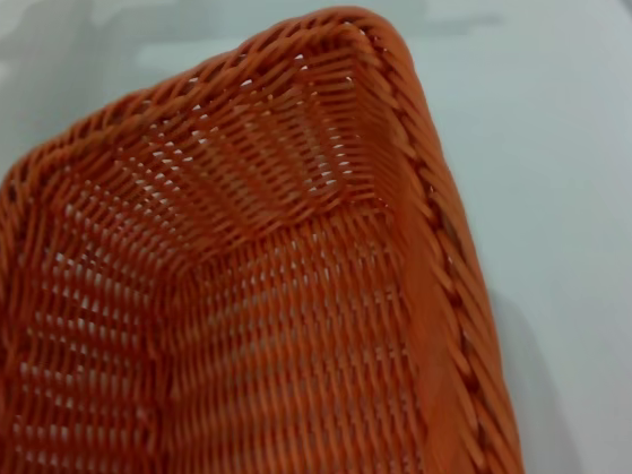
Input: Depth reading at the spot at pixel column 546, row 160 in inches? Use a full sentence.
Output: In camera coordinates, the spot at pixel column 546, row 160 has a depth of 18.1 inches.
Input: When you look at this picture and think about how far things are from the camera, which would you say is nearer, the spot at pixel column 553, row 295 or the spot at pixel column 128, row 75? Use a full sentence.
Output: Comparing the spot at pixel column 553, row 295 with the spot at pixel column 128, row 75, the nearer to the camera is the spot at pixel column 553, row 295.
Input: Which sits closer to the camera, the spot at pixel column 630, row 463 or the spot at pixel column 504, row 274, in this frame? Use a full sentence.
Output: From the camera's viewpoint, the closer of the spot at pixel column 630, row 463 and the spot at pixel column 504, row 274 is the spot at pixel column 630, row 463.
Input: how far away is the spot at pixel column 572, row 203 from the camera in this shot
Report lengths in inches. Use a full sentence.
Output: Along the camera's viewing axis, the spot at pixel column 572, row 203 is 17.2 inches out.
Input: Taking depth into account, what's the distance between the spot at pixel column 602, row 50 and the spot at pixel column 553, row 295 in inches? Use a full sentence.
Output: Measured point to point, the spot at pixel column 602, row 50 and the spot at pixel column 553, row 295 are 9.1 inches apart.
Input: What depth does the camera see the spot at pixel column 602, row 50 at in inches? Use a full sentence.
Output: The camera sees the spot at pixel column 602, row 50 at a depth of 20.7 inches.
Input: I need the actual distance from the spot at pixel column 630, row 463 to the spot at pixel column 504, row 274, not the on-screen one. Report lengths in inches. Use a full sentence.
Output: The spot at pixel column 504, row 274 lies at a distance from the spot at pixel column 630, row 463 of about 4.7 inches.
